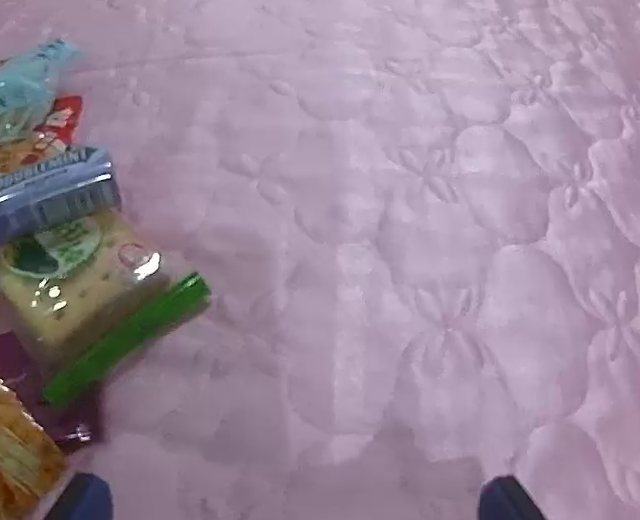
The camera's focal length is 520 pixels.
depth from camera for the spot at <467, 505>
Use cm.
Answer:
Around 14.1 cm.
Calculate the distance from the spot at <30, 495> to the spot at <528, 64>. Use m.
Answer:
Around 0.322 m.
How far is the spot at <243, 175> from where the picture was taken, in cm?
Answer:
Around 21.6 cm.
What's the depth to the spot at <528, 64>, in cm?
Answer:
Around 27.2 cm.
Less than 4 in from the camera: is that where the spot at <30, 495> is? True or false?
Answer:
False.
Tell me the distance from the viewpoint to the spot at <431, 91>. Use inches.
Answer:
Around 9.9 in.
